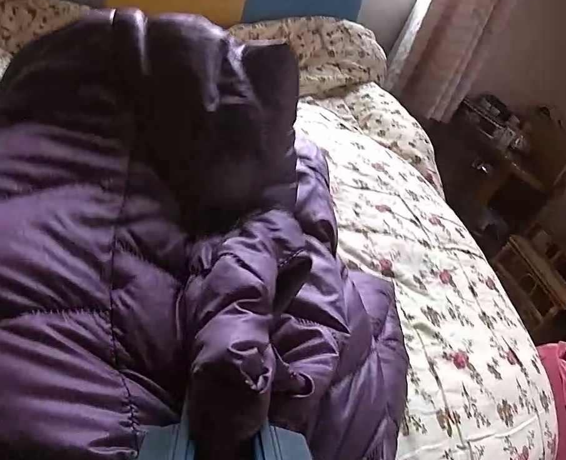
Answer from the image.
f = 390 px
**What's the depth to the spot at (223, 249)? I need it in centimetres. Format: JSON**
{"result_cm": 13.9}

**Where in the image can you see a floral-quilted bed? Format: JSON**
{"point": [438, 277]}

